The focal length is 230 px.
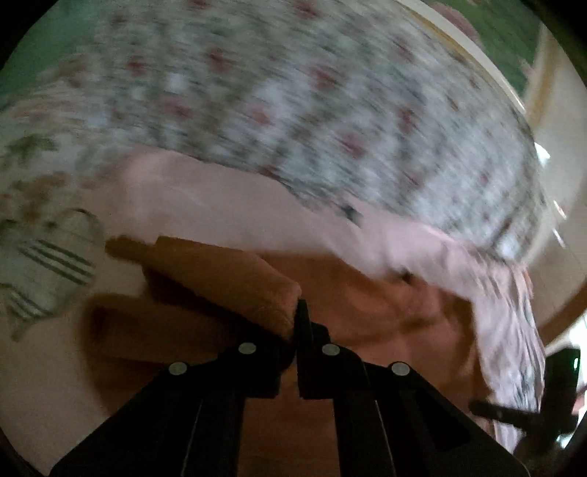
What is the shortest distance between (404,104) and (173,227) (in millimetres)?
334

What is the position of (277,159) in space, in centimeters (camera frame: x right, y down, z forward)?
(-1.6, -12.6, 31.3)

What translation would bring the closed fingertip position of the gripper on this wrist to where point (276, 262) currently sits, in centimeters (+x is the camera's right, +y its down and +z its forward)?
(-1.4, -1.6, 11.6)

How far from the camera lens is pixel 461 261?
38.4 cm

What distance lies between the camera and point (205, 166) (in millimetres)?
301

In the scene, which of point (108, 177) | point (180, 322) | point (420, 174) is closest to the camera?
point (180, 322)

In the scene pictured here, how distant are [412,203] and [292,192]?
221 millimetres

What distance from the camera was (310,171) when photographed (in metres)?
0.324

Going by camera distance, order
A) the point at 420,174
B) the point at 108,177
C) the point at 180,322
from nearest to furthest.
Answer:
1. the point at 180,322
2. the point at 108,177
3. the point at 420,174

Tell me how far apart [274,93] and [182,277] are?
0.242 metres

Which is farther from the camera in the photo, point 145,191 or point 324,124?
point 324,124

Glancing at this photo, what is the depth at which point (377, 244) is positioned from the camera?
0.315m

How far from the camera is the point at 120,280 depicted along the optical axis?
179mm

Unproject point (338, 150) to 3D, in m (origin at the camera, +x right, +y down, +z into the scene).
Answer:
(0.070, -0.136, 0.297)

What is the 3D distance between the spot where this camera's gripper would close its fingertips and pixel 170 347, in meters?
0.096

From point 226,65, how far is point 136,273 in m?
0.262

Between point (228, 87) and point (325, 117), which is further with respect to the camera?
point (325, 117)

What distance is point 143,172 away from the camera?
0.252 metres

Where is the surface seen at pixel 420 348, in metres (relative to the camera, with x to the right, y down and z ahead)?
(0.171, 0.133, 0.235)

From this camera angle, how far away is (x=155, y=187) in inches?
9.79

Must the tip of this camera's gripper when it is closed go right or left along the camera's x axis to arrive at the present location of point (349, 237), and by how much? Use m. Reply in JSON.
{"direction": "right", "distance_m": 0.084}

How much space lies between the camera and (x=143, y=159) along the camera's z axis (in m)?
0.262

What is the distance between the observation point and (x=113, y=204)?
0.209 m

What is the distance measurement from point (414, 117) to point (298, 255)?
255mm

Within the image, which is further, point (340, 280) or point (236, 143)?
point (236, 143)

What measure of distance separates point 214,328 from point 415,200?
376 millimetres

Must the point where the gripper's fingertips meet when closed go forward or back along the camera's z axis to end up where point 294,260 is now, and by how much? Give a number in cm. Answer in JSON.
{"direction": "forward", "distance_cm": 12.5}
